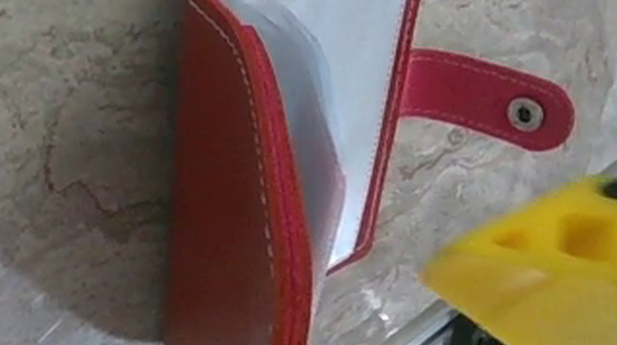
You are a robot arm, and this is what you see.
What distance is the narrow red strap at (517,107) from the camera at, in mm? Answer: Around 197 millimetres.
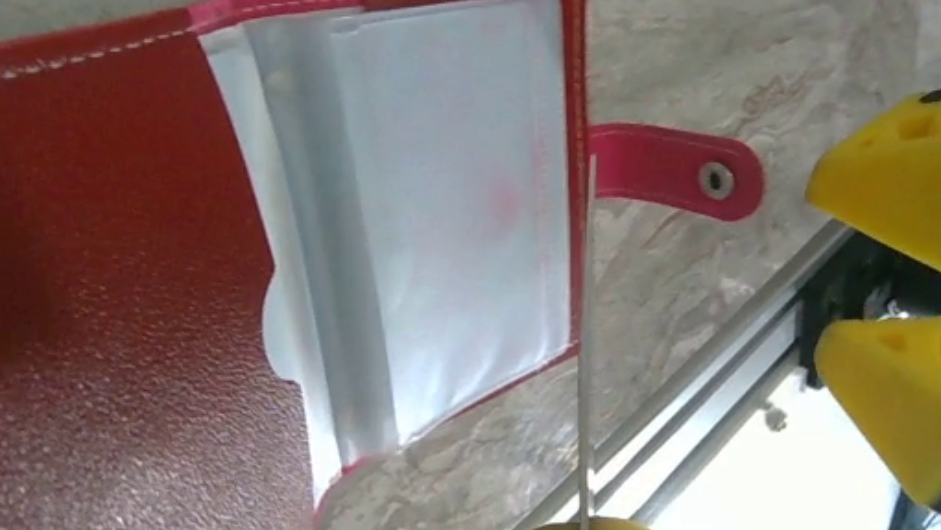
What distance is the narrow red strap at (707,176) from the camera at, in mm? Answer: Around 185 millimetres.
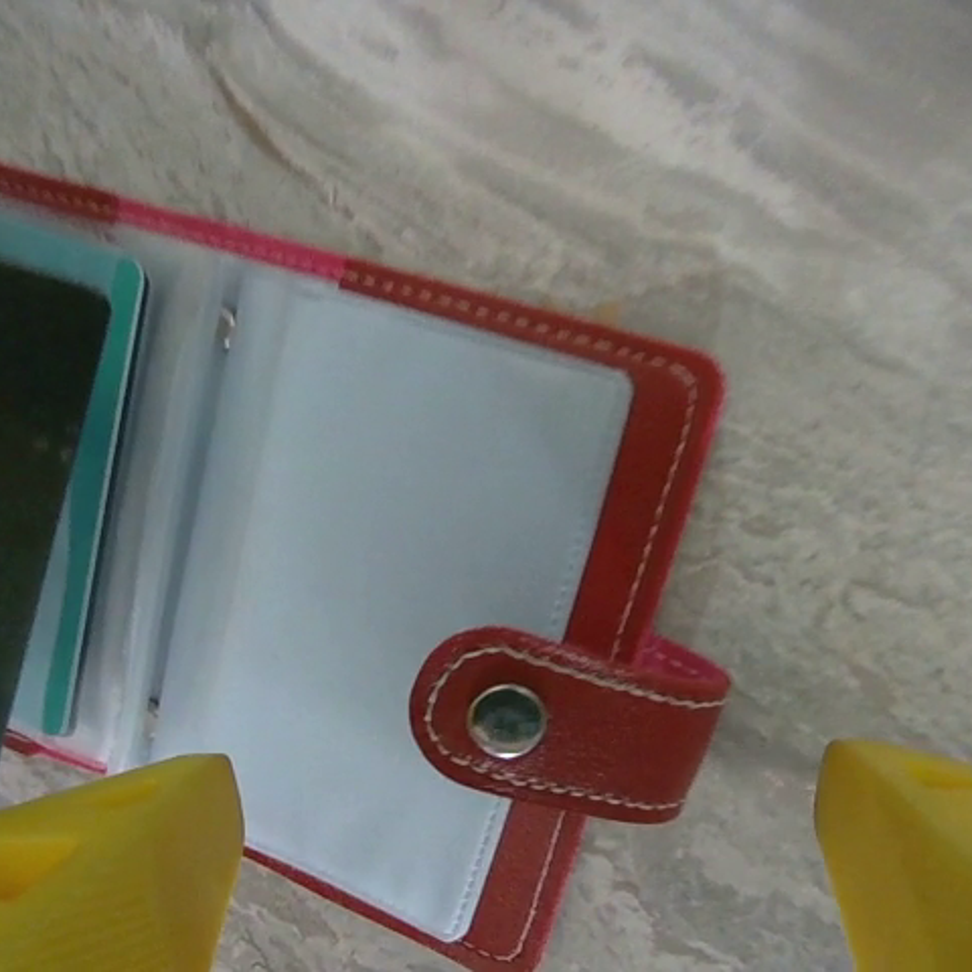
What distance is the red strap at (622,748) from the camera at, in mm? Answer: Around 100 millimetres.
